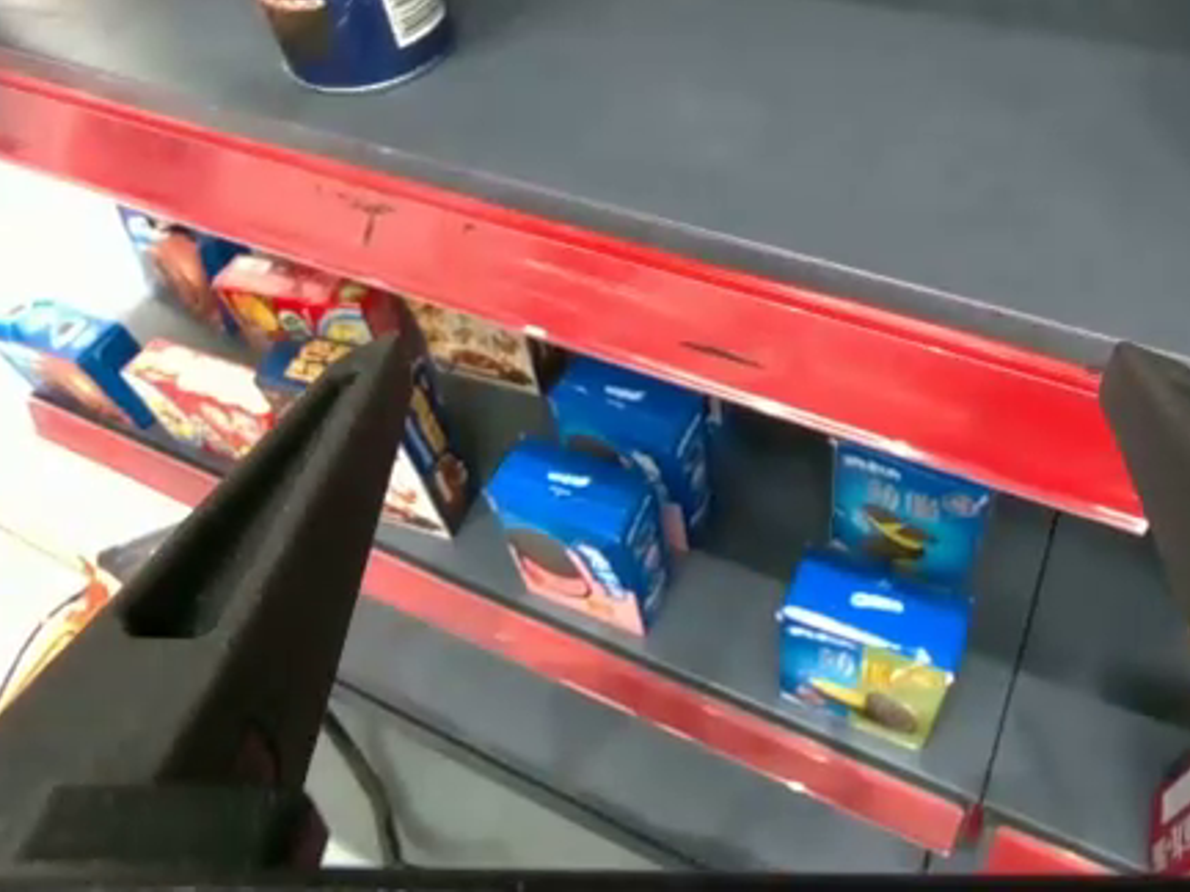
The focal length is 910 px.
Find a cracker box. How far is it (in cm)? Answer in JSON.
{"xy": [577, 507], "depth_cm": 53.6}
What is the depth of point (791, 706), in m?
0.566
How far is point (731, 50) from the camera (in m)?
0.328
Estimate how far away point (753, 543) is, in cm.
63.4
